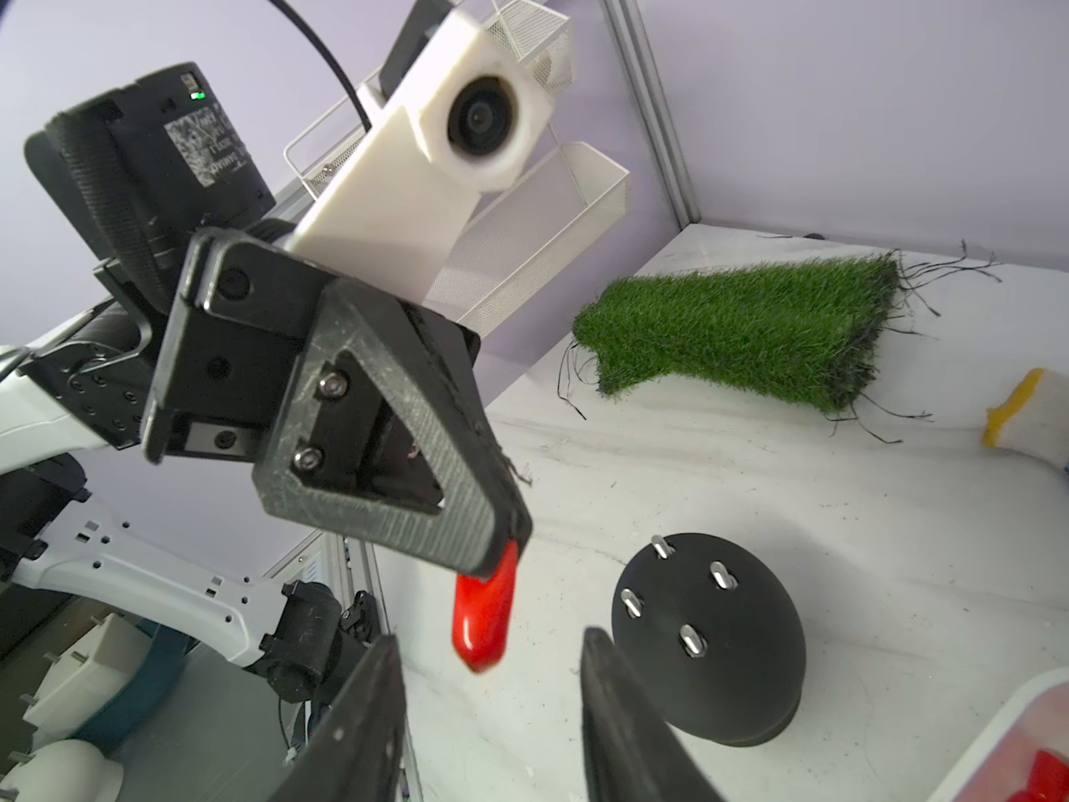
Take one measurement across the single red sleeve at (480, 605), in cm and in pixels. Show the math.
True size ≈ 1.2 cm
Opposite edges: (455, 602), (511, 609)
Size in the image = √((511 − 455)² + (609 − 602)²) = 56 px
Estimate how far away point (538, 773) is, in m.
0.366
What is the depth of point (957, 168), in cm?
44.0
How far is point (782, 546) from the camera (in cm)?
37.5
